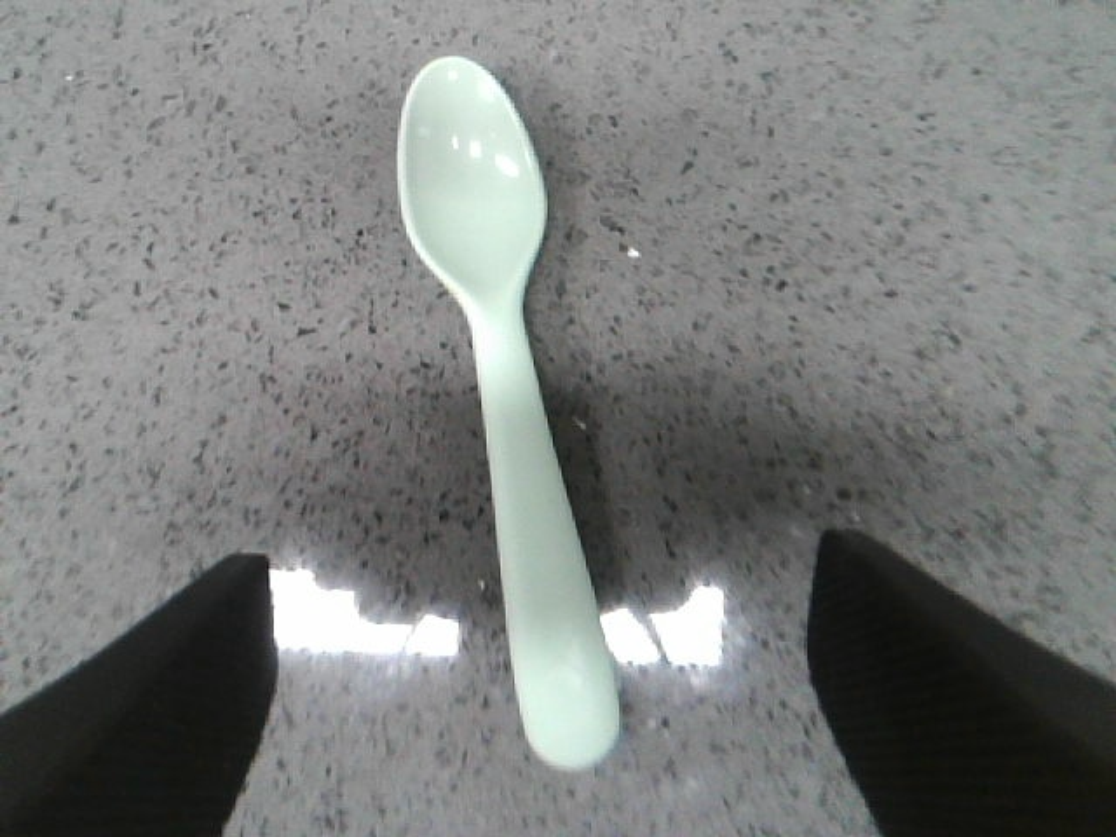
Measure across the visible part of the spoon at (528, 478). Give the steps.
True size ≈ 16.2 cm
Opposite edges: (444, 57), (586, 765)
Apparent size = √((586 − 444)² + (765 − 57)²) = 722 px
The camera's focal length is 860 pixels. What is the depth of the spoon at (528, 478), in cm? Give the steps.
Depth = focal length × true size / apparent size = 860 × 16.2 / 722 = 19.3 cm
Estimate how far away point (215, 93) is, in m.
0.207
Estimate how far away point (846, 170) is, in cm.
21.0
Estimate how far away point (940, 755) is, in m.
0.089
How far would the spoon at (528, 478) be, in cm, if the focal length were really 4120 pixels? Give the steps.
Depth = focal length × true size / apparent size = 4120 × 16.2 / 722 = 92.4 cm
